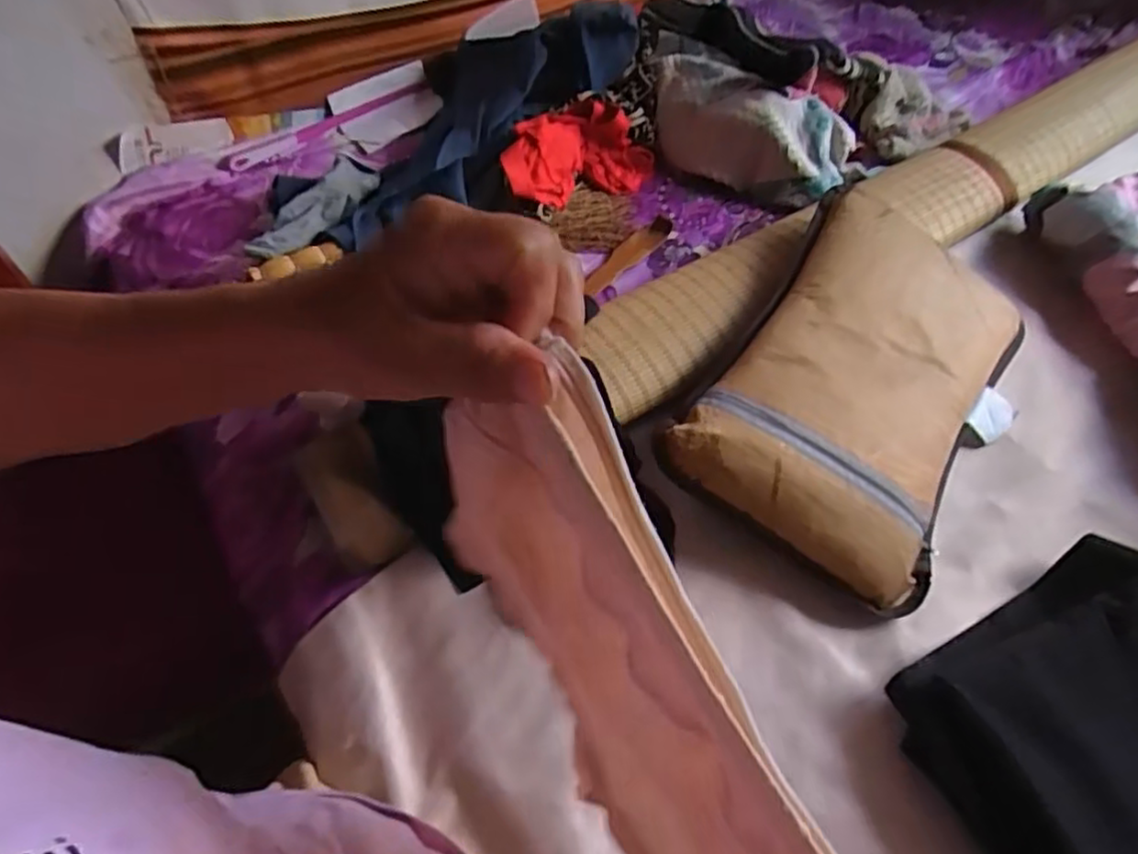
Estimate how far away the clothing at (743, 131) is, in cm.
94.1
